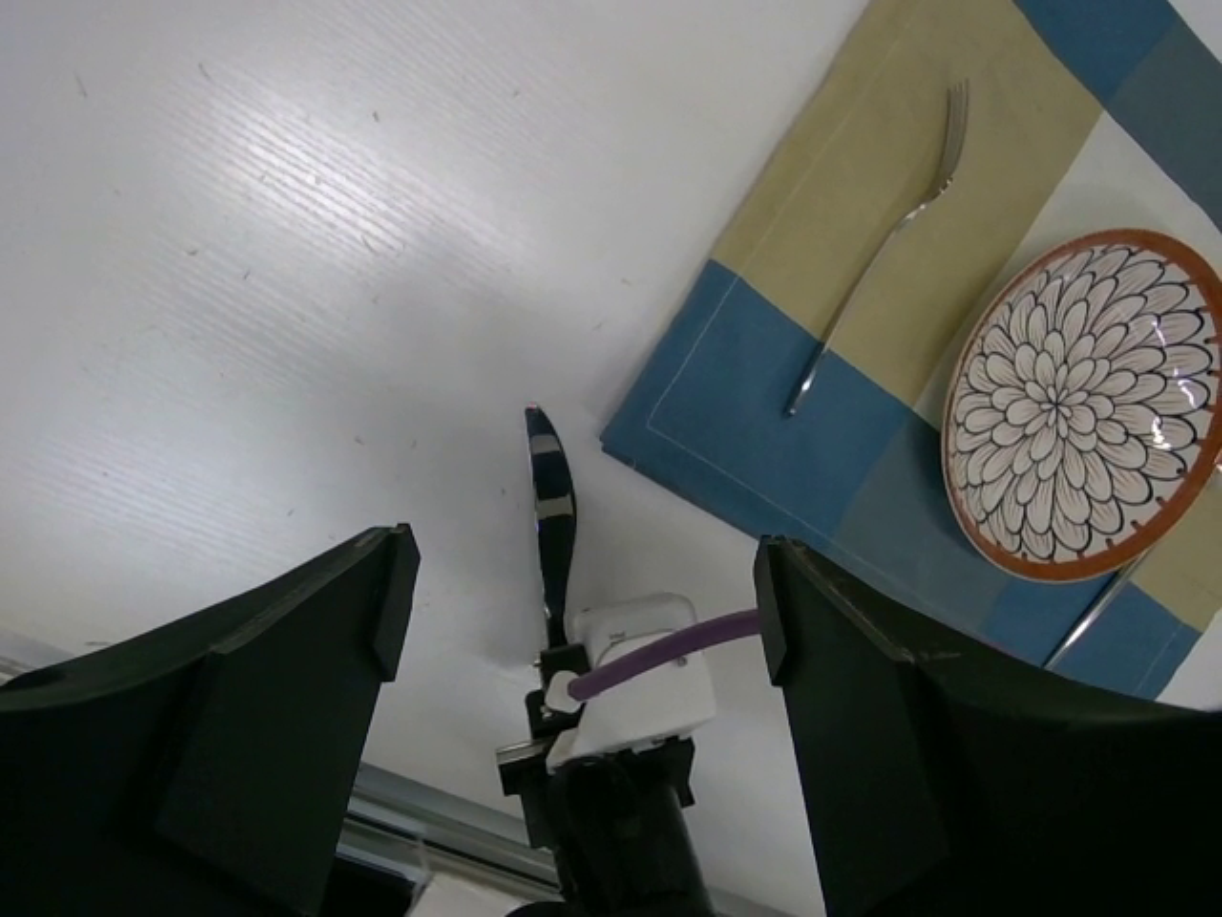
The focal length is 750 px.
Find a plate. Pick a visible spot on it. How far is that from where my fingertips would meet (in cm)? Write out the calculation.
Where the fingertips would meet: pixel (580, 549), depth: about 14.9 cm
Plate: pixel (1079, 425), depth: about 46.1 cm
Ahead = object depth - fingertip depth = 46.1 - 14.9 = 31.2 cm
Right of the fingertips: about 29.6 cm
Down from the fingertips: about -4.2 cm
Total distance = sqrt(ahead^2 + right^2 + down^2) = sqrt(31.2^2 + 29.6^2 + (-4.2)^2) = 43.2 cm
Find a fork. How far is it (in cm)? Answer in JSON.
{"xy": [957, 100], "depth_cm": 39.2}
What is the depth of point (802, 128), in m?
0.377
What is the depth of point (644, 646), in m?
0.246
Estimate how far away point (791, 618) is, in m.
0.131
